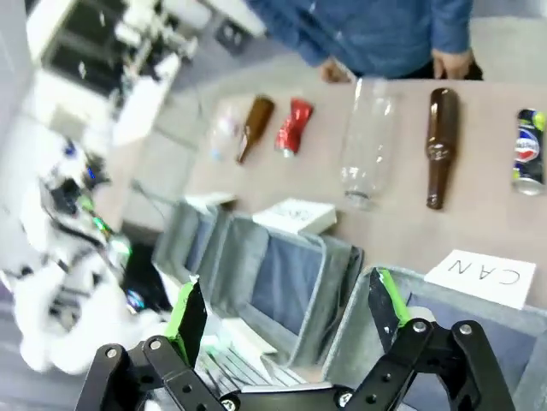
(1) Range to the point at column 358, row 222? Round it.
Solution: About 0.54 meters.
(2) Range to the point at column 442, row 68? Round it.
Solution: About 0.57 meters.
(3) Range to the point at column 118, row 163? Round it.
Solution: About 2.12 meters.
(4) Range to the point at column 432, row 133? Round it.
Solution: About 0.43 meters.
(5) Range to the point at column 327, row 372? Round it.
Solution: About 0.39 meters.
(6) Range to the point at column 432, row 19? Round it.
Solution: About 0.49 meters.
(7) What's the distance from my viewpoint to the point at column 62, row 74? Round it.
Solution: Around 4.30 meters.
